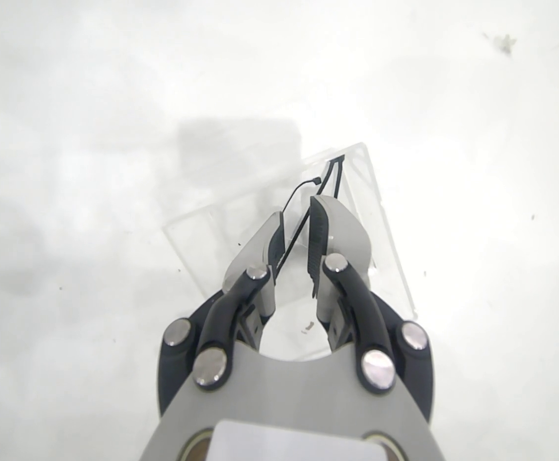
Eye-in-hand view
i need the depth for pixel (471, 278)
Measure in millimeters. Format: JSON Answer: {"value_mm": 151}
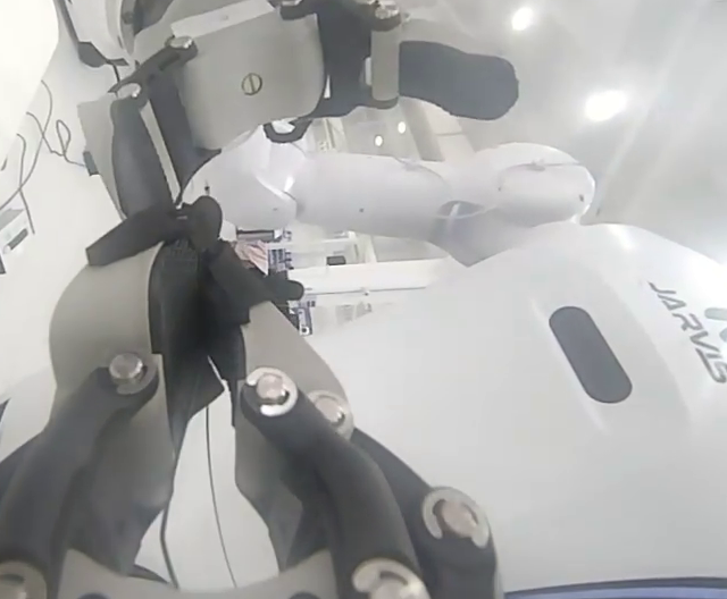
i need the depth for pixel (646, 187)
Measure in millimeters. Format: JSON Answer: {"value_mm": 4891}
